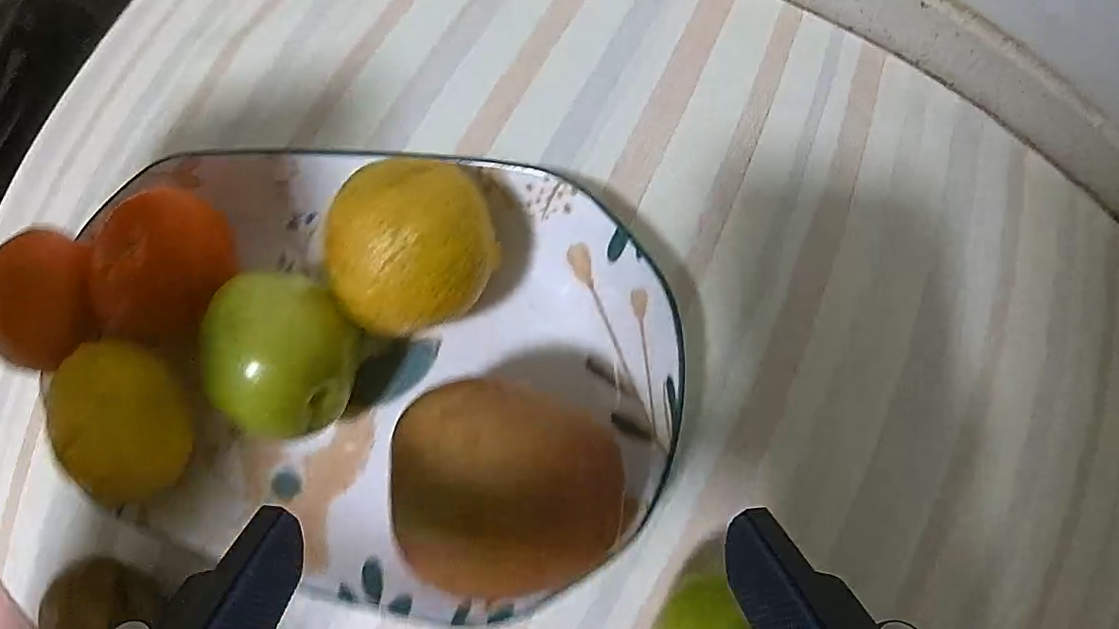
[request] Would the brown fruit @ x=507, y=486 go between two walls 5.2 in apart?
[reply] Yes.
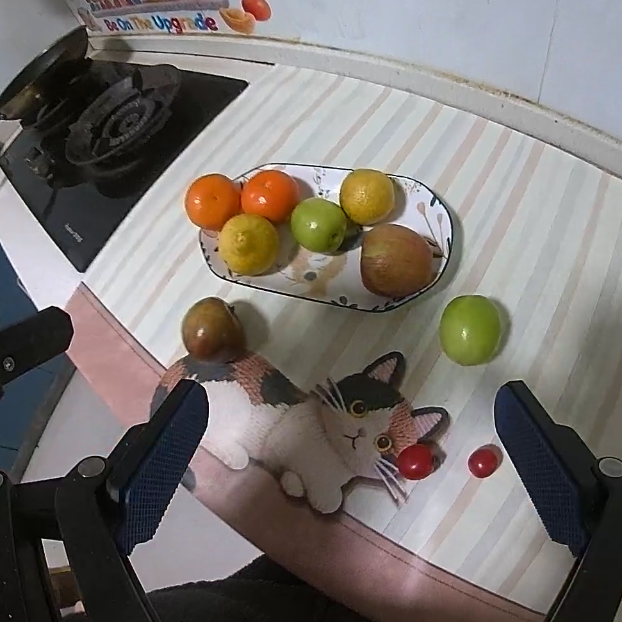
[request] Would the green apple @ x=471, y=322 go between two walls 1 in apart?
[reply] No.
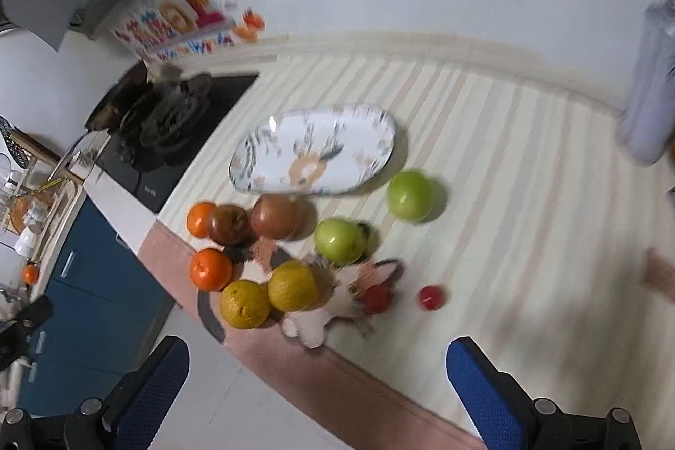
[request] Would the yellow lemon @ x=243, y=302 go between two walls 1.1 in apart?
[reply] No.
